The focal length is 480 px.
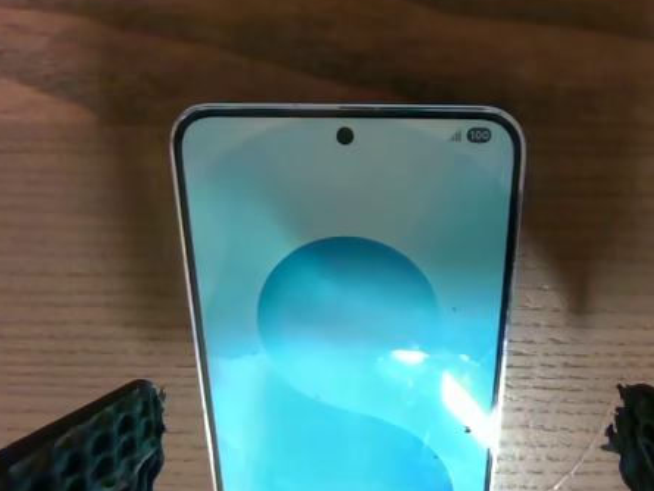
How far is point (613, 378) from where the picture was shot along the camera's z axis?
0.110 meters

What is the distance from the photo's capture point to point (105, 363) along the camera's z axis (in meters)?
0.126

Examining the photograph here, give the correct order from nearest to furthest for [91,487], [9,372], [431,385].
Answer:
[91,487] → [431,385] → [9,372]

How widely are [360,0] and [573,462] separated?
0.123 metres

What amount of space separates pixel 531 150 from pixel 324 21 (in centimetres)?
5.0

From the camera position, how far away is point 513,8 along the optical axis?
8.9cm

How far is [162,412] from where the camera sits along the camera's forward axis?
4.89 inches

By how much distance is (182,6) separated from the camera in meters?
0.098

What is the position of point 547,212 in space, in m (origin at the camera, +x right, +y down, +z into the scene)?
(0.049, -0.007, 0.100)

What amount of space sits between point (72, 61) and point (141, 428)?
2.97 inches

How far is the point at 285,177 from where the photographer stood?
0.097 meters

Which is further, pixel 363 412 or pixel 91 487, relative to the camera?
pixel 363 412

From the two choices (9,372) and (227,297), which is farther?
(9,372)

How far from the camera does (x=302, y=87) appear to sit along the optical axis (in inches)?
3.91

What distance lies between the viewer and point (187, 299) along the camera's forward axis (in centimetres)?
11.7

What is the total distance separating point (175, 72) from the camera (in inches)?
4.01

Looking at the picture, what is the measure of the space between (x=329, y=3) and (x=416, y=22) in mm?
17

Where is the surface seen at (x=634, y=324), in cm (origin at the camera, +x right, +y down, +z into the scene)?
(7.3, 1.9, 10.5)

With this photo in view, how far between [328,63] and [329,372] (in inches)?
2.62

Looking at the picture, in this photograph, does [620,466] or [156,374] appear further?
[156,374]

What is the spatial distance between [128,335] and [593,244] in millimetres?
112

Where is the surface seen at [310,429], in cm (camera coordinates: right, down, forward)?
(-0.3, 4.4, 11.5)

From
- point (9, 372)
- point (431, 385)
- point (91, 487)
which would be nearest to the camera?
point (91, 487)
